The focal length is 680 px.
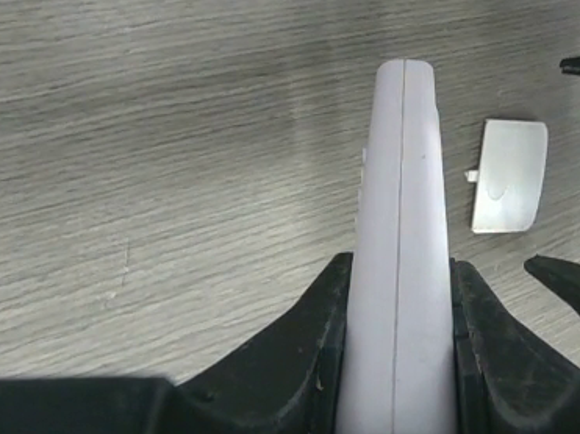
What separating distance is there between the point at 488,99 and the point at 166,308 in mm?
148

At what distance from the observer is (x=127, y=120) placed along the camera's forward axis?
0.214 metres

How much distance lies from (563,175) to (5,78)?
0.228 metres

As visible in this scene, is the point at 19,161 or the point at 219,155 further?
the point at 219,155

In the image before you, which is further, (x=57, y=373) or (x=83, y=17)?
(x=57, y=373)

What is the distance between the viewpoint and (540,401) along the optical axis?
6.9 centimetres

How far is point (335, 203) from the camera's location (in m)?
0.252

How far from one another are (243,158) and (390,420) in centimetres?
15.6

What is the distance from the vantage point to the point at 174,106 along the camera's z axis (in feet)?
0.717

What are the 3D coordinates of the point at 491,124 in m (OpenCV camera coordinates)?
(0.083, -0.038, 0.268)

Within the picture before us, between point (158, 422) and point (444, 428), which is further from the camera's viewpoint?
point (444, 428)

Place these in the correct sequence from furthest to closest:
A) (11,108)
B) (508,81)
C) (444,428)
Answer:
(508,81)
(11,108)
(444,428)

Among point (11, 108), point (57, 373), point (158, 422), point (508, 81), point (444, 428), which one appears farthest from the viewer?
point (508, 81)

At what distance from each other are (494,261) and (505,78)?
0.082 metres

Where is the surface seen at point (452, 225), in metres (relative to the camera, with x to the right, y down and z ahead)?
(0.069, 0.004, 0.279)

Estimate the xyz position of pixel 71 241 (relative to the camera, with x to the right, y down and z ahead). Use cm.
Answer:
(-6.4, 0.7, 21.8)

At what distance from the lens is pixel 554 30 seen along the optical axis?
0.272 meters

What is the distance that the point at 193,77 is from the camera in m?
0.218

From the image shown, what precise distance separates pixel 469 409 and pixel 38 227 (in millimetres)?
160

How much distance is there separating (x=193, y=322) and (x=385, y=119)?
119 millimetres

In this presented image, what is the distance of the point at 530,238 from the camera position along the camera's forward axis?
30.0cm

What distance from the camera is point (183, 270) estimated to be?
0.235 m

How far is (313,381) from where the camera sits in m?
0.087
